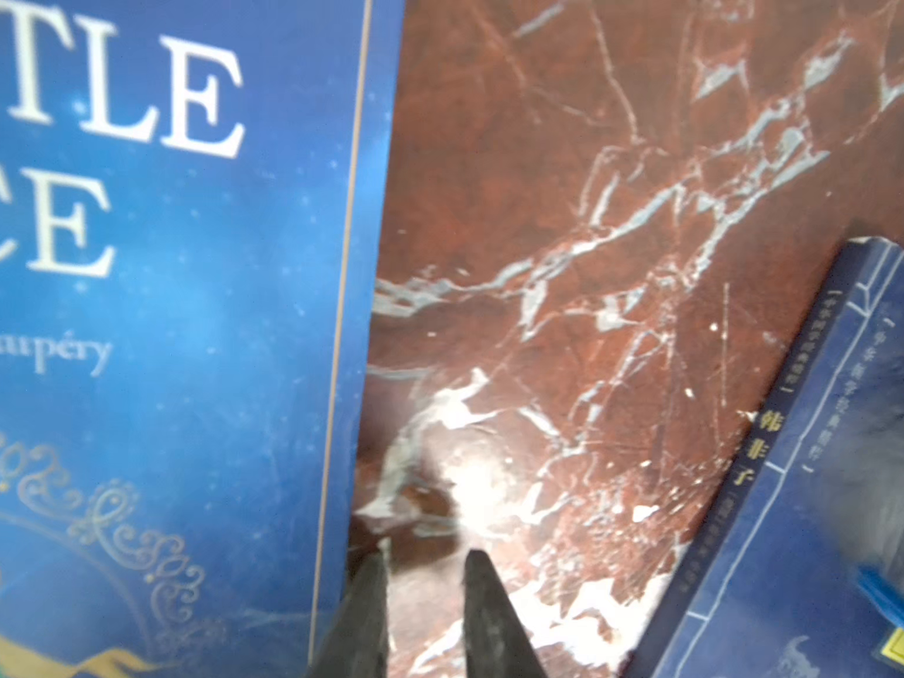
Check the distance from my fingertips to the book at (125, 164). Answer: 3.8 inches.
